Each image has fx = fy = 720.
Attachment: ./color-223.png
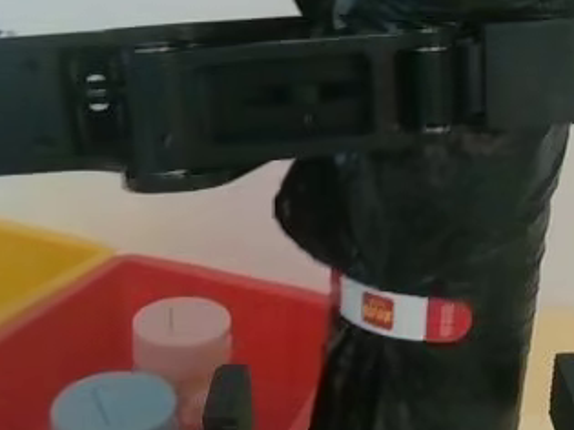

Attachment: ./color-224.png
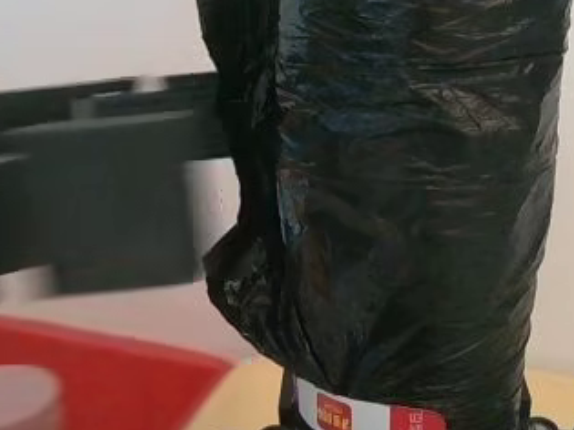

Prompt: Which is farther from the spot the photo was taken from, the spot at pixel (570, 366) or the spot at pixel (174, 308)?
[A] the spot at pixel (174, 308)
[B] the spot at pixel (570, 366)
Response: A

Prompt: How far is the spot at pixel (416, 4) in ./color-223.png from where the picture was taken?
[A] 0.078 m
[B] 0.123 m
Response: B

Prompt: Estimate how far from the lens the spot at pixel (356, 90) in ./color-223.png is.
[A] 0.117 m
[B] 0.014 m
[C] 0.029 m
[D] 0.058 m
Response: A

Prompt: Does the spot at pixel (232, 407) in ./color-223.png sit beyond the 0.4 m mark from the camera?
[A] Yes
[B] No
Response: B

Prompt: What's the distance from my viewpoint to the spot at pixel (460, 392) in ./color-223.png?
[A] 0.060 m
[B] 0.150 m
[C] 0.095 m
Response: B

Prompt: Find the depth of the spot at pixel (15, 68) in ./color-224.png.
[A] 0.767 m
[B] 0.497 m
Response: B

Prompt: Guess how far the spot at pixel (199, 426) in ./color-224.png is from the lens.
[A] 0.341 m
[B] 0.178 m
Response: A

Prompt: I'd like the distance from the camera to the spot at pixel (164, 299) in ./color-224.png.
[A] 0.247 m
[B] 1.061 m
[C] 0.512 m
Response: C

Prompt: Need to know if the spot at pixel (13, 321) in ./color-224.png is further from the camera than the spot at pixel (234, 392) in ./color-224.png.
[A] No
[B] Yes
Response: B

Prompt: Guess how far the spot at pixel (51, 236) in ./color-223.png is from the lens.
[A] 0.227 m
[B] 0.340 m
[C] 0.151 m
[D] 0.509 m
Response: D

